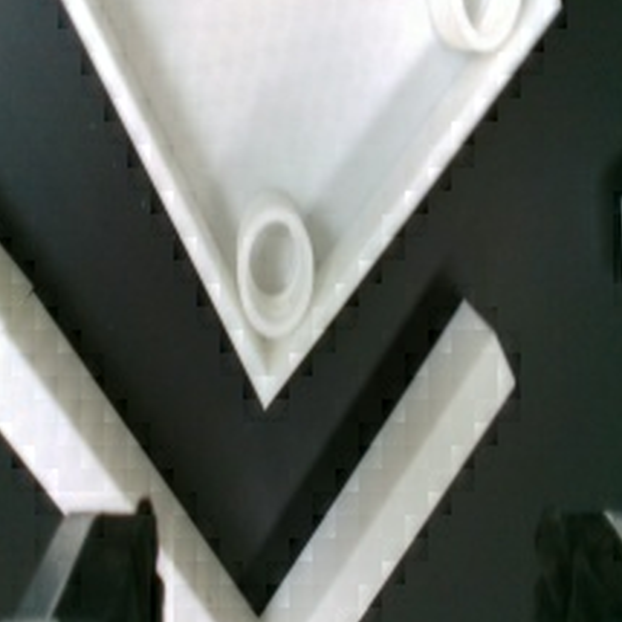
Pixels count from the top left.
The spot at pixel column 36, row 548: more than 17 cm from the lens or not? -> yes
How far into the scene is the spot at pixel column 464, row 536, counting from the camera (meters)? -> 0.278 m
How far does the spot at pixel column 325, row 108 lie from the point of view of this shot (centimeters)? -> 21.5 cm
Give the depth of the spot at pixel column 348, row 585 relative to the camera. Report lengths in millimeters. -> 233 mm
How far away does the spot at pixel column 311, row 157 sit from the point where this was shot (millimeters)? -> 217 mm
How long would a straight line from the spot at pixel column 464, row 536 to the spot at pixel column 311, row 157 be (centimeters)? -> 16.2 cm
